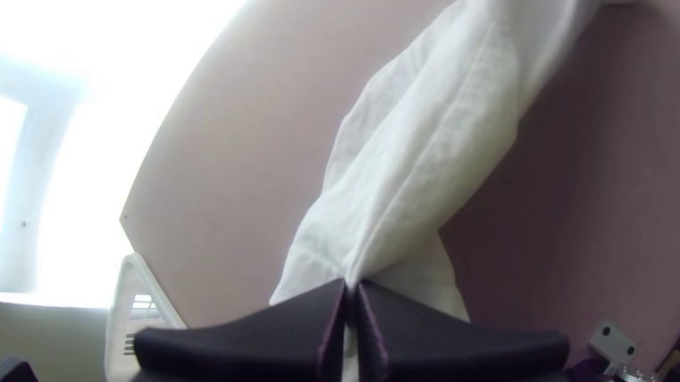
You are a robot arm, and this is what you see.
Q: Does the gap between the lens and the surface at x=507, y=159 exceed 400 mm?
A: no
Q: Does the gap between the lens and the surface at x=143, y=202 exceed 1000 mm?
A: no
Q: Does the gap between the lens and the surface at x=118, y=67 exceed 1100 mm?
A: no
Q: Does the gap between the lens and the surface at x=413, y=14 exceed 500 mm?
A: no
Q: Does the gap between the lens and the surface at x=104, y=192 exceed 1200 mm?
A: no
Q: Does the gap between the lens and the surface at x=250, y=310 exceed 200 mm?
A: yes
